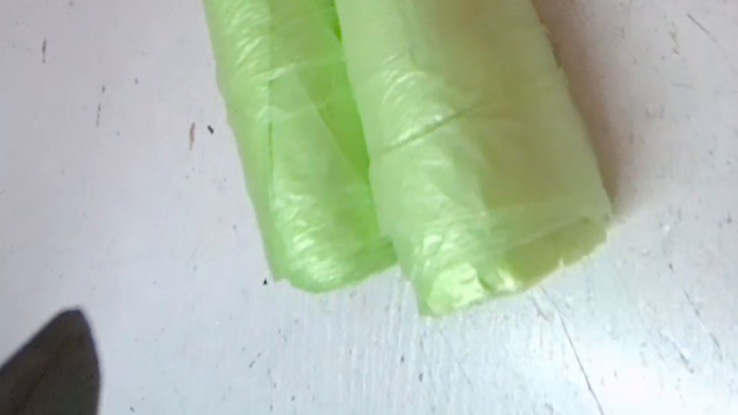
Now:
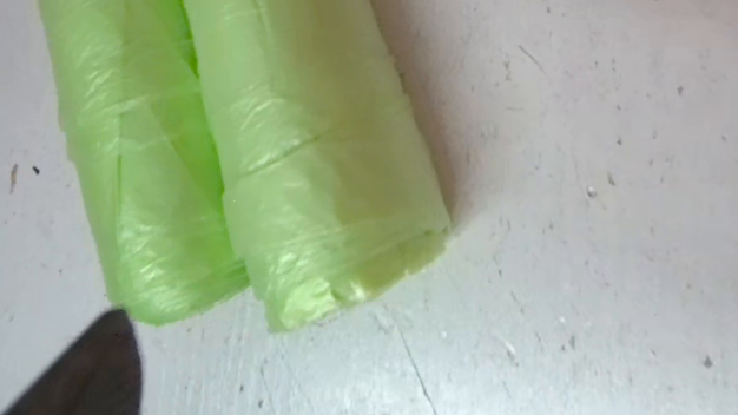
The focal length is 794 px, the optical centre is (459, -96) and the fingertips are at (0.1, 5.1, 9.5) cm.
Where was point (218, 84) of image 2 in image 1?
[360, 54]
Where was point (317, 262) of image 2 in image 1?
[463, 246]
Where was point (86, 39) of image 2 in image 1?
[236, 6]
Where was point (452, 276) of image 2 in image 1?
[616, 266]
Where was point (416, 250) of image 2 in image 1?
[573, 239]
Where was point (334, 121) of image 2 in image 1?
[478, 97]
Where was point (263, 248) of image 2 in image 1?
[408, 227]
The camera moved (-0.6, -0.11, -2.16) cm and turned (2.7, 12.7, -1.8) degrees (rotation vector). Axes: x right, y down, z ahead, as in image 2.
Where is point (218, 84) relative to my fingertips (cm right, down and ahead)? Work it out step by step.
In image 1: (360, 54)
Lens distortion: small
Without the rotation = (360, 54) rotated by (-2.7, -12.7, 1.8) degrees = (165, 97)
Shift in x = 165 - 218 = -53 px
Pixels from centre = 165 - 459 = -294 px
Depth = (focal length · move right - pixels from centre · move ahead) / shift = (794 · (-0.6) - (-294) · (-2.16)) / (-53) = (-476.4 - 635.04) / (-53) = -1111.44 / (-53) = 21.0 cm
Right of the camera ≈ -6.3 cm
Down from the camera ≈ 4.4 cm
Offset = (right, down, depth) - fingertips = (-6.3, 4.4, 21.0) - (0.1, 5.1, 9.5) = (-6.4, -0.7, 11.5) cm
Would closing now pinch that exact spot? no
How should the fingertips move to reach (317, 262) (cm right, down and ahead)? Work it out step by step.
In image 1: (463, 246)
Lens distortion: small
Without the rotation = (463, 246) rotated by (-2.7, -12.7, 1.8) degrees = (270, 298)
Shift in x = 270 - 317 = -47 px
Pixels from centre = 270 - 459 = -189 px
Depth = (focal length · move right - pixels from centre · move ahead) / shift = (794 · (-0.6) - (-189) · (-2.16)) / (-47) = (-476.4 - 408.24) / (-47) = -884.64 / (-47) = 18.8 cm
Right of the camera ≈ -3.3 cm
Down from the camera ≈ 7.9 cm
Offset = (right, down, depth) - fingertips = (-3.3, 7.9, 18.8) - (0.1, 5.1, 9.5) = (-3.4, 2.8, 9.3) cm
Would closing now pinch that exact spot? no
